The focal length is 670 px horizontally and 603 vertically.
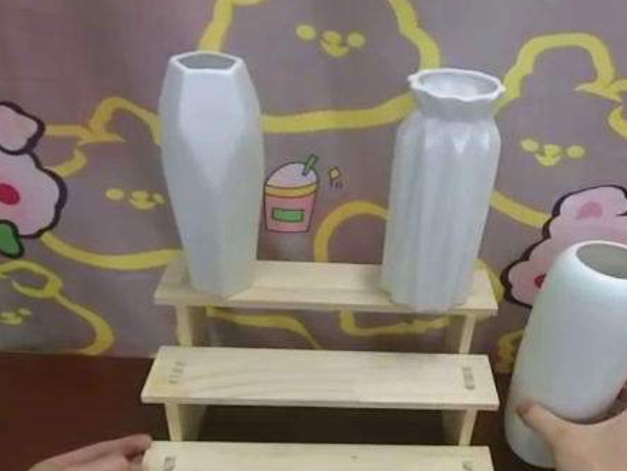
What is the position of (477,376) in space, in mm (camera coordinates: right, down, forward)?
(144, 138, 573)

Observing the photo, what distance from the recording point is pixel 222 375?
0.577 meters

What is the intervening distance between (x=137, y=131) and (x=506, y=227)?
1.116ft

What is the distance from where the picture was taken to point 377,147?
62.1 centimetres

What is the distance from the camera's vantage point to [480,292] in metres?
0.588

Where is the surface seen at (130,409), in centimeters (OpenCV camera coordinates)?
(-19.4, 20.6, 73.5)

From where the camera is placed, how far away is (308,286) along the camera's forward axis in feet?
1.951

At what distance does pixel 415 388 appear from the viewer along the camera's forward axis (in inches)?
21.95

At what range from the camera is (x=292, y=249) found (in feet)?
2.121

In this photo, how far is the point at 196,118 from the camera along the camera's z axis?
18.88 inches

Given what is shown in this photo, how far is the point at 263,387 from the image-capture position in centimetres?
56.0

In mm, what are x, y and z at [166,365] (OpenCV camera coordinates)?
(-125, 124, 591)

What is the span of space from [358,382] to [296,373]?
2.11 inches

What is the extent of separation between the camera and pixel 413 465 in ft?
1.831
